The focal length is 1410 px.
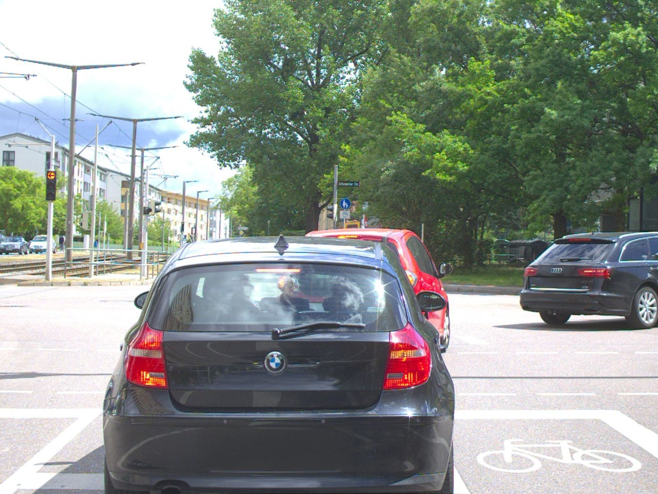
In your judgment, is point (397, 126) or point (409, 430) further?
point (397, 126)

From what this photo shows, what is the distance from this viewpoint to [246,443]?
6172 mm

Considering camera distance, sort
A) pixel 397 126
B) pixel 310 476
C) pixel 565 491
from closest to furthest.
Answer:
pixel 310 476 < pixel 565 491 < pixel 397 126

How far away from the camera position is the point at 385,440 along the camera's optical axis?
6.21 metres

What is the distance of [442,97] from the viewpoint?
53290mm

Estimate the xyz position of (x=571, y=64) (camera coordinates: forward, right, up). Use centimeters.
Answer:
(4330, 746, 557)

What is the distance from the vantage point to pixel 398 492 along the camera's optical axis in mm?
6240

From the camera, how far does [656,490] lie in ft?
26.6

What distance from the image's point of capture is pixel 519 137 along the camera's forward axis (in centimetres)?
4873

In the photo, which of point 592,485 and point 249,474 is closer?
point 249,474

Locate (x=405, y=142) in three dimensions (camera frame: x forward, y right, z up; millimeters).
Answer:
(55731, 3024, 4102)

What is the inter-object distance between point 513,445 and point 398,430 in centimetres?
369

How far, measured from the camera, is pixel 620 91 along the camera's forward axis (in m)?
44.2

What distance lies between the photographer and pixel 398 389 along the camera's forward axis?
246 inches

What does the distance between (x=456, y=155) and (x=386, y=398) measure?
143 ft

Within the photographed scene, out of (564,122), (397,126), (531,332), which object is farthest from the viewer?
(397,126)

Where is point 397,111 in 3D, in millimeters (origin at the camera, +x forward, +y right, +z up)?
(57792, 2830, 5514)

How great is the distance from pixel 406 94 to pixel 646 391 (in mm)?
45078

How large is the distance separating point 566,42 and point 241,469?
4060cm

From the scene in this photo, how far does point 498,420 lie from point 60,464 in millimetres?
3674

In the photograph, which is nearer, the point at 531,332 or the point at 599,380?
the point at 599,380

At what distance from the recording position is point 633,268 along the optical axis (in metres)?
20.9

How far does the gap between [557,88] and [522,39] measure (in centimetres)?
509
